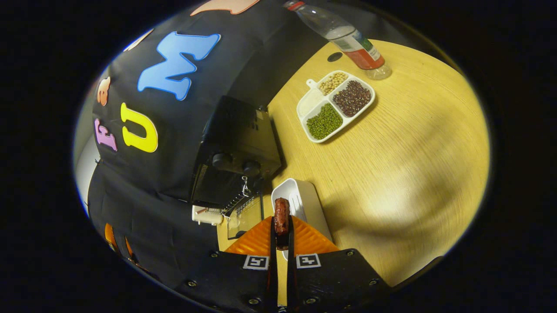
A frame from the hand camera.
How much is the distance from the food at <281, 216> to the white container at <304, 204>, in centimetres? Approx. 8.3 centimetres
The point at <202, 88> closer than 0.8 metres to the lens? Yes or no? Yes
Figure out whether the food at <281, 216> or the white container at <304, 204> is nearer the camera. The food
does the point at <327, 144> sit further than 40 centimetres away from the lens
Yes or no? No
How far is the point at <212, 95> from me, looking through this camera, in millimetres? Approx. 439 millimetres
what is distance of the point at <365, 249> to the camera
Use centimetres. Approx. 11.3 centimetres
